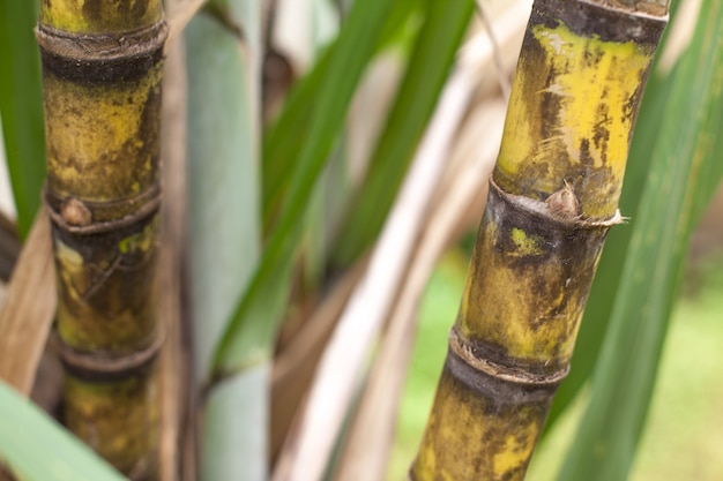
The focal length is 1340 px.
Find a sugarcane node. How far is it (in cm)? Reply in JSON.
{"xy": [558, 204], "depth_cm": 41.0}
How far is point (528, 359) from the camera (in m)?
0.449
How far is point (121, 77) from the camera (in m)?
0.452
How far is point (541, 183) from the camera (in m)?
0.411
